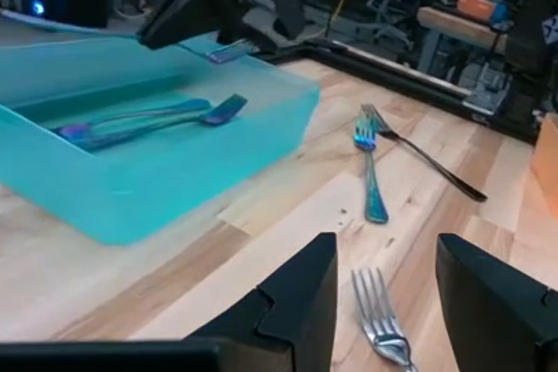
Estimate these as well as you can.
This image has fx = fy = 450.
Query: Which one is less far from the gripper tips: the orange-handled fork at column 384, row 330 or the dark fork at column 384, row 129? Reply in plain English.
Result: Between the orange-handled fork at column 384, row 330 and the dark fork at column 384, row 129, the end effector is closest to the orange-handled fork.
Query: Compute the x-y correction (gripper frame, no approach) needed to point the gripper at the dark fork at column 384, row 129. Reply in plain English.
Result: To line the gripper up with the dark fork at column 384, row 129 in its own frame, it should move 3.3 cm to the right and 7.6 cm down.
